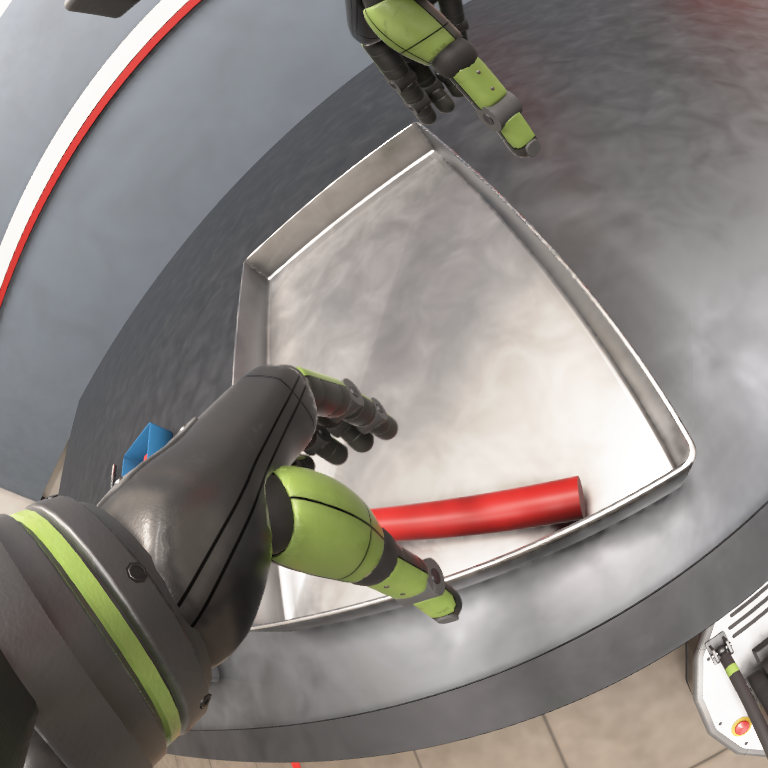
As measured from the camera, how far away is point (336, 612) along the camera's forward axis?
0.235 meters

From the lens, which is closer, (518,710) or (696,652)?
(518,710)

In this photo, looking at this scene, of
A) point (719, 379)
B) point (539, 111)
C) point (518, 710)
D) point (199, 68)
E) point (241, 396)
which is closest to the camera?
point (241, 396)

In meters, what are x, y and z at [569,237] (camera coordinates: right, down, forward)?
(0.173, -0.136, 0.321)

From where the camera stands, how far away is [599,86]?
37.9 cm

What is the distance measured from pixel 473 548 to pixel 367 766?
1.391m

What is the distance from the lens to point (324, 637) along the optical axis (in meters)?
0.296

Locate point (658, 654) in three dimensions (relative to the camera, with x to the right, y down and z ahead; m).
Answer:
(0.158, 0.156, 0.149)

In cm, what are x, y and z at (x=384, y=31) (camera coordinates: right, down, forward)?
(0.0, -16.0, 12.8)

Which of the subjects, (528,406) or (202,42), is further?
(202,42)

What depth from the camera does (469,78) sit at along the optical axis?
139 mm

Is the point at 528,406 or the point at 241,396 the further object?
the point at 528,406

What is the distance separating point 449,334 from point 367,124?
0.678 meters

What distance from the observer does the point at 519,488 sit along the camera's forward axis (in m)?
0.237

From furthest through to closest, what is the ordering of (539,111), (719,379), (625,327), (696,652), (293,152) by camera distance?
(293,152) → (696,652) → (539,111) → (625,327) → (719,379)

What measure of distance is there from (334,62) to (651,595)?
186.5cm

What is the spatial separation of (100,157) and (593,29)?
1.797 meters

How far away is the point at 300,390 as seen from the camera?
0.431 feet

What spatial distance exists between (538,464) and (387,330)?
215 millimetres

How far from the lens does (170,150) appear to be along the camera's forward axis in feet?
4.270

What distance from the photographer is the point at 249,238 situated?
83.7 centimetres

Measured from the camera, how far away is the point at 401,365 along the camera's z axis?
376 mm

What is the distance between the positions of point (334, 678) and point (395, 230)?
50.2cm
